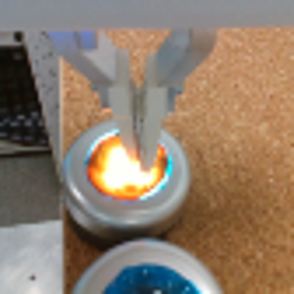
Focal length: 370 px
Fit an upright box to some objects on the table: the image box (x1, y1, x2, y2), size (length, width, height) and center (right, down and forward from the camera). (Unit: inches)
round silver metal tin: [63, 122, 189, 242]; [2.5, 2.3, 1.5]; [-0.4, 0.9, 7.8] in

